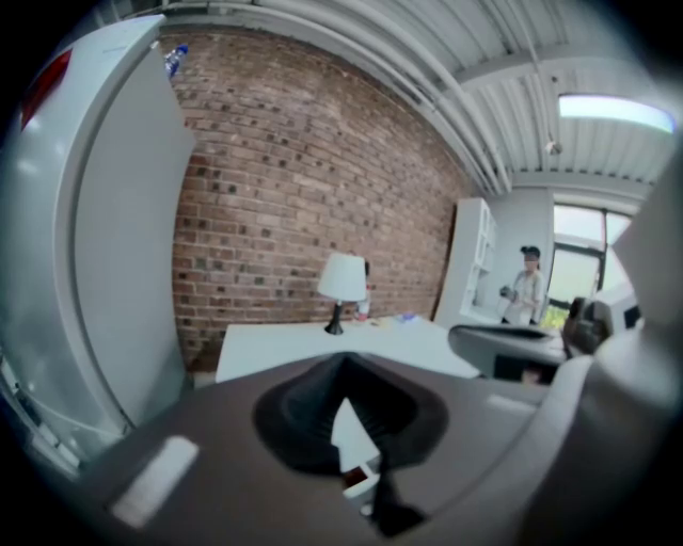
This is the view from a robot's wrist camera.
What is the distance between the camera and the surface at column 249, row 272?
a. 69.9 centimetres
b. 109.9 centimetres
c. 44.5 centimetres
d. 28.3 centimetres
a
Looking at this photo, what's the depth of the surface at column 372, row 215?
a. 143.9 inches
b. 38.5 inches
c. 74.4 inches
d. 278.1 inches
b
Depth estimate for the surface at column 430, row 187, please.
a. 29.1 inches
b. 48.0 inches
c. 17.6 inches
b
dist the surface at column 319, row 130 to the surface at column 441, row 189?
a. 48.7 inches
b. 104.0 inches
a
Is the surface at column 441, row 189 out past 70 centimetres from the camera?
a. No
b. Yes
b
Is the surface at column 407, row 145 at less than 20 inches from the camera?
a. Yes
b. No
b
